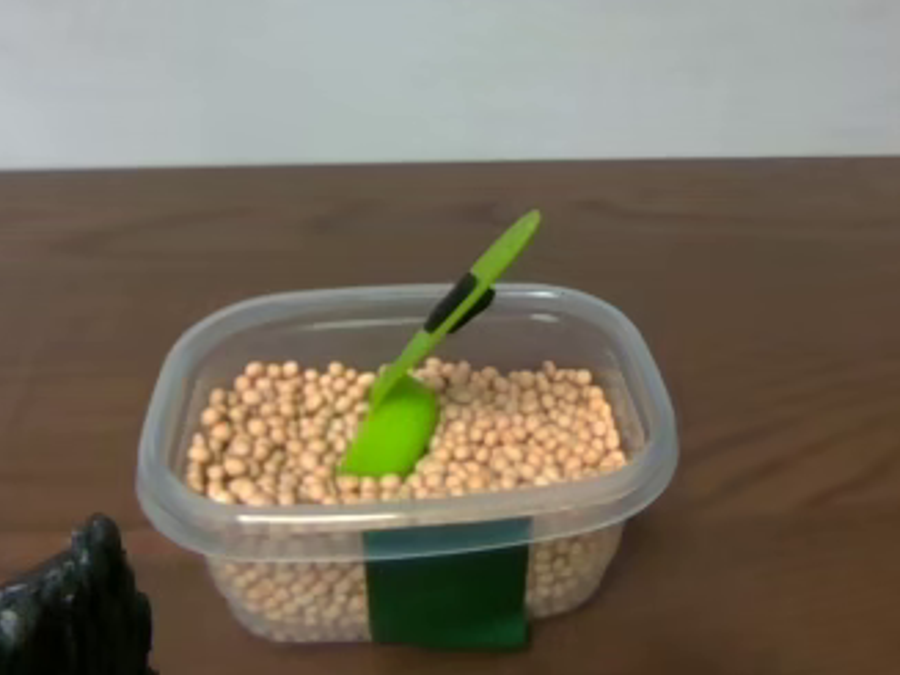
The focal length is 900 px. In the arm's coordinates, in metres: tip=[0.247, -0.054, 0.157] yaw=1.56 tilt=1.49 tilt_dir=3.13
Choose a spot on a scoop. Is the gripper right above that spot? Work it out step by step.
Scoop: pixel (397, 425)
Spot straight below the gripper: below the image
Error right in the image ≈ -0.056 m
Error up in the image ≈ 0.177 m
Image right, in the arm's axes = (cos(yaw), sin(yaw)) = (cos(1.56), sin(1.56)) = (0.011, 1.000)
Image up, in the arm's axes = (-sin(yaw), cos(yaw)) = (-1.000, 0.011)
Move = error right × image right + error up × image up = -0.056 × (0.011, 1.000) + 0.177 × (-1.000, 0.011) = (-0.178, -0.054) m
Goal = tip + move = (0.247, -0.054) + (-0.178, -0.054) = (0.069, -0.108) m
Distance to move = √((-0.178)² + (-0.054)²) = 0.186 m
Lined up (within 0.02 m)? 0.186 ≥ 0.02, so no
